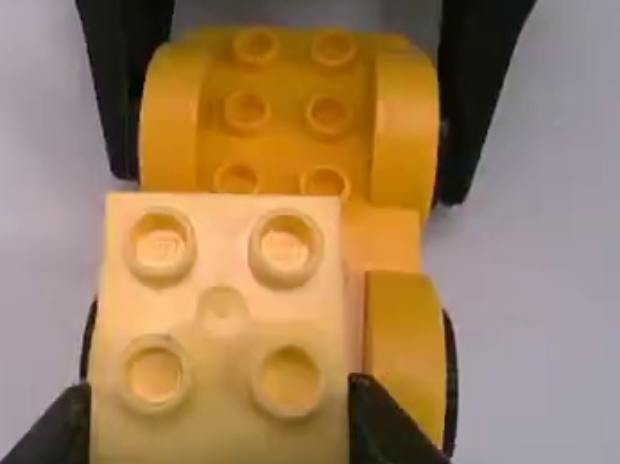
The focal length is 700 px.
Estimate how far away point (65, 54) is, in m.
0.179
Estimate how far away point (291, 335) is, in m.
0.088
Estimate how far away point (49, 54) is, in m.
0.180
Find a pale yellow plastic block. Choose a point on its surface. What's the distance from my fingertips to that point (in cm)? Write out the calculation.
Where the fingertips would meet: pixel (221, 418), depth ≈ 9.5 cm
Pale yellow plastic block: pixel (228, 335), depth ≈ 8.8 cm
Ahead = object depth - fingertip depth = 8.8 - 9.5 = -0.7 cm
Right of the fingertips ≈ 0.1 cm
Down from the fingertips ≈ -1.3 cm
Total distance = √(ahead² + right² + down²) = √((-0.7)² + 0.1² + (-1.3)²) = 1.5 cm
